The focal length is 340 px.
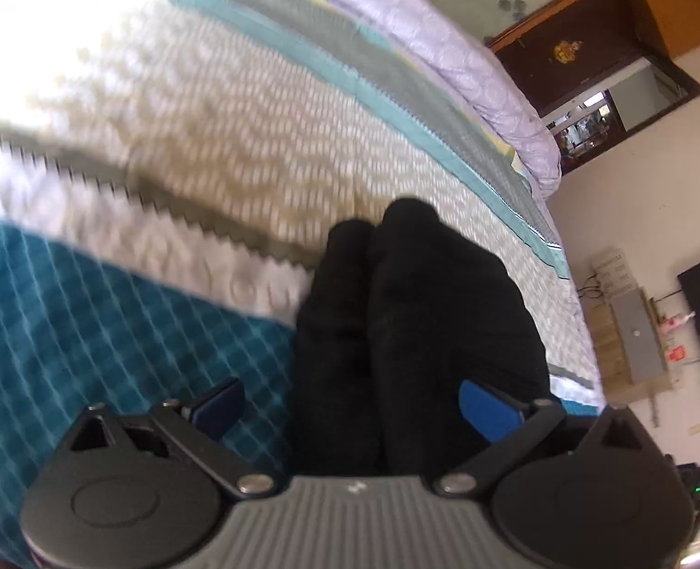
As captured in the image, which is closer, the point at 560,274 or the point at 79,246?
the point at 79,246

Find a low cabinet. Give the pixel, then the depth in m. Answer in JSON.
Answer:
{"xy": [633, 335], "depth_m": 0.953}

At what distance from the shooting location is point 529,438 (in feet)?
0.232

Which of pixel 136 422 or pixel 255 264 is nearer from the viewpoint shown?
pixel 136 422

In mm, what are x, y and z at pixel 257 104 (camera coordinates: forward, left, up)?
(243, 75, 145)

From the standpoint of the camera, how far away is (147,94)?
172 millimetres

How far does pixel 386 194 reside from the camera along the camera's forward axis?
0.310 m

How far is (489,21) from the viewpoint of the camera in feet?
4.551

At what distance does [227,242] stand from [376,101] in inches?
12.99

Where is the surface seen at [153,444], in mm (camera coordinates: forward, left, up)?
(80, 57, -45)

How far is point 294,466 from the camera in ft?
0.453

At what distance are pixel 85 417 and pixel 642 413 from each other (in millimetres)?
1800

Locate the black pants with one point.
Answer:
[408,326]

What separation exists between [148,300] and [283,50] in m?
0.322

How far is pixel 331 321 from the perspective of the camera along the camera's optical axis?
0.165 meters

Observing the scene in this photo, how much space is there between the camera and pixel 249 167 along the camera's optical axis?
0.680 feet

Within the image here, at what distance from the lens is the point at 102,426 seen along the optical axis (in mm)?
73

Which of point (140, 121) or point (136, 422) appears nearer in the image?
point (136, 422)

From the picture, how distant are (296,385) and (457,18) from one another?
80.04 inches

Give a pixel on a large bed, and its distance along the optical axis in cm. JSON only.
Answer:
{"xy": [173, 178], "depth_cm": 16.5}
